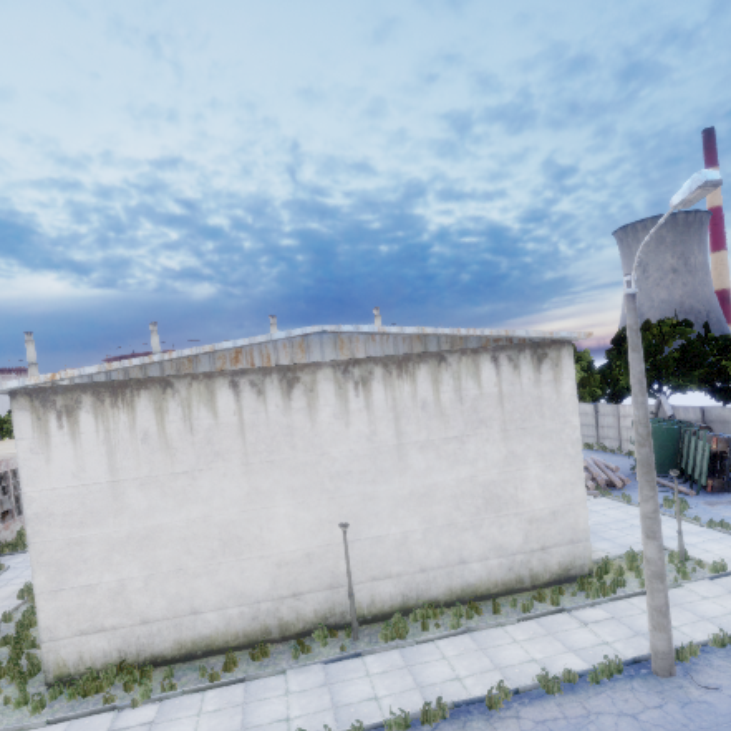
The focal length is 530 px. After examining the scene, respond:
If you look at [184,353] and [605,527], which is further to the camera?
[605,527]

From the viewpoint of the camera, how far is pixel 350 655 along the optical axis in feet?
44.6

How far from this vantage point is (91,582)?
14.3m

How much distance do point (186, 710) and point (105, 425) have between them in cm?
747

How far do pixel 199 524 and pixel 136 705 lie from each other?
14.7ft

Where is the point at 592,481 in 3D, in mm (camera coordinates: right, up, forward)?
(13227, -6878, 29725)

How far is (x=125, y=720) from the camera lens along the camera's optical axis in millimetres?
12002

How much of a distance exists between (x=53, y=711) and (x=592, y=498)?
24.3 metres

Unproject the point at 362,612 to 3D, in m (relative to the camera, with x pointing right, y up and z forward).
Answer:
(-0.08, -7.50, 15.47)

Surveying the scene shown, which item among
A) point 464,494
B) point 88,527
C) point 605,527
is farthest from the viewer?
point 605,527

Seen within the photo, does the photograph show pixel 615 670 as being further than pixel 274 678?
No

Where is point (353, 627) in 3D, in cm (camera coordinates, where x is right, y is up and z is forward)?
(-31, -748, 1455)

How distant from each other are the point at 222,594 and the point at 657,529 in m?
11.5

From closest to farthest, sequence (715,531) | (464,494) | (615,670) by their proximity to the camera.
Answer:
1. (615,670)
2. (464,494)
3. (715,531)

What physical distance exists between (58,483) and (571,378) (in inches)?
606

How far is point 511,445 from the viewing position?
16640 mm

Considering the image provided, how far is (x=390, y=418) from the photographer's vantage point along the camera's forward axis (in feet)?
52.5

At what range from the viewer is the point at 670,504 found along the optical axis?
23543mm

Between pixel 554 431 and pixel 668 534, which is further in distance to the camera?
pixel 668 534

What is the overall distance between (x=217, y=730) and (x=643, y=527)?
34.1 feet

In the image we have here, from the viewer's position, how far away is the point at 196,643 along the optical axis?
48.0ft

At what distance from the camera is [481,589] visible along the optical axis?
16.2m

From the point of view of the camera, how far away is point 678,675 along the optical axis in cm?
1101
